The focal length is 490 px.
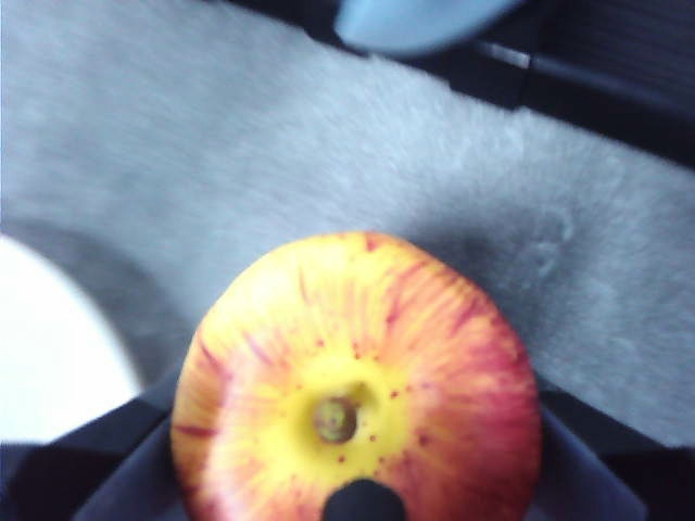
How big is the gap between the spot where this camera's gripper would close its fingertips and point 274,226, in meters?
0.064

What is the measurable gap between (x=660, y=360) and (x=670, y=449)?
0.286 ft

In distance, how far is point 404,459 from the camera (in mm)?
83

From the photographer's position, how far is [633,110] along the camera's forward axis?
0.485ft

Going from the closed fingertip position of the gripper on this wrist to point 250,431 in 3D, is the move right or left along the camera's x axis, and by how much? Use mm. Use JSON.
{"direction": "left", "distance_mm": 18}

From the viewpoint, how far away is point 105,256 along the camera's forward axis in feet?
0.606

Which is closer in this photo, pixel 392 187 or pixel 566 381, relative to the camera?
pixel 566 381

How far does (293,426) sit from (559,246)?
11.1cm

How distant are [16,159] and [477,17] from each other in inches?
7.45

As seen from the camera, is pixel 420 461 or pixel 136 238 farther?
pixel 136 238

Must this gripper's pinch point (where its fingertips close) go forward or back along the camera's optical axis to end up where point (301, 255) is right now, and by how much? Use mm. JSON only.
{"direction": "back", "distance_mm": 39}

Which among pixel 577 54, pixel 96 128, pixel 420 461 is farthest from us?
pixel 96 128

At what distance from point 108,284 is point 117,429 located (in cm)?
11.1

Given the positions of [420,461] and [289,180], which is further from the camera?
[289,180]

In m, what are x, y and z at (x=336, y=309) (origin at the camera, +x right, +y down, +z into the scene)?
(-0.004, 0.009, 0.089)

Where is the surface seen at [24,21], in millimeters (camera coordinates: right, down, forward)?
(-146, -105, 214)

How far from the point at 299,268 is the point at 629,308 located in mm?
113

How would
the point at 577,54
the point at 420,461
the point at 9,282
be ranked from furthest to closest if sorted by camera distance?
1. the point at 9,282
2. the point at 577,54
3. the point at 420,461

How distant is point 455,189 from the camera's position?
168mm

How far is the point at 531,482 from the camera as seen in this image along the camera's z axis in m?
0.087

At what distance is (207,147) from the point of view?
187mm

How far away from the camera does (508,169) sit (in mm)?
166

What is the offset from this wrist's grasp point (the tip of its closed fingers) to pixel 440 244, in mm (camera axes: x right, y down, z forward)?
(29, -31, 32)

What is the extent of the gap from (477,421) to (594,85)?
0.114 meters

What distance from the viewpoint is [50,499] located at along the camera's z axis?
67 millimetres

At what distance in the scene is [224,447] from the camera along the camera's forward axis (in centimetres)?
8.5

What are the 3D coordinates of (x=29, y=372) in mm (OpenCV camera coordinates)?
(-119, 42, 179)
